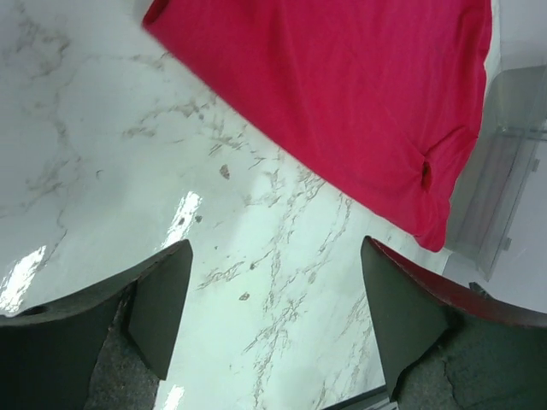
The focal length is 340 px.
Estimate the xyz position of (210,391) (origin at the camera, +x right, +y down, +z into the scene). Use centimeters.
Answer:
(-5.3, 14.6, 26.1)

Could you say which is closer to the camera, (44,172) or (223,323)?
(44,172)

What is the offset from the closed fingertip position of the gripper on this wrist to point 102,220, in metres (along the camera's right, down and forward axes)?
(-0.084, -0.012, 0.013)

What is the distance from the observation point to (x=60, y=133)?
0.139 meters

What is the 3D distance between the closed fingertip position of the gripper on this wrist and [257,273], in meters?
0.122

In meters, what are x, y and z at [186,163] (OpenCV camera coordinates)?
(-0.052, -0.024, 0.189)

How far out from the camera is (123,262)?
176 millimetres

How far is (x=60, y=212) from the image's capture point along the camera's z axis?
0.147 metres

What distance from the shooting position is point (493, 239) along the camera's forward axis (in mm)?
800

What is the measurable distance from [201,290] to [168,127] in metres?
0.110

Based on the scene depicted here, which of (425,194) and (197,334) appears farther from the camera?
(425,194)

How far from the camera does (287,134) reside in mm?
238

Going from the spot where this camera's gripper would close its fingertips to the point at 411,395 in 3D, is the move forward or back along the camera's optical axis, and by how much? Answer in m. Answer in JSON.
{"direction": "back", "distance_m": 0.056}

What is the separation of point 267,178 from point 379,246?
0.415ft

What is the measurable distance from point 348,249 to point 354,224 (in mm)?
30

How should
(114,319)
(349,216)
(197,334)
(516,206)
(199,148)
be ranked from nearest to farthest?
(114,319) < (199,148) < (197,334) < (349,216) < (516,206)

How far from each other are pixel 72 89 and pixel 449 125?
0.523 m

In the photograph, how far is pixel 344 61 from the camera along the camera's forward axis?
0.269 m

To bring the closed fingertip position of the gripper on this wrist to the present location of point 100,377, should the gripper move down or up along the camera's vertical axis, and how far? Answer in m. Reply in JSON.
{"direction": "down", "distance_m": 0.019}

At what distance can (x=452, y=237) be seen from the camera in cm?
79.4

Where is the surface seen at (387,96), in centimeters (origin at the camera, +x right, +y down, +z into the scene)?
(11.2, -11.3, 34.2)

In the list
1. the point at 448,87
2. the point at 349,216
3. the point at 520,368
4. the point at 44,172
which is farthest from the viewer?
the point at 448,87

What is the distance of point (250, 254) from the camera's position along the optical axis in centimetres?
25.3

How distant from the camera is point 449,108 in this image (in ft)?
1.625

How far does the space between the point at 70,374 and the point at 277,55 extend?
0.190 meters

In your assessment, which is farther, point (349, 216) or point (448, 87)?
point (448, 87)
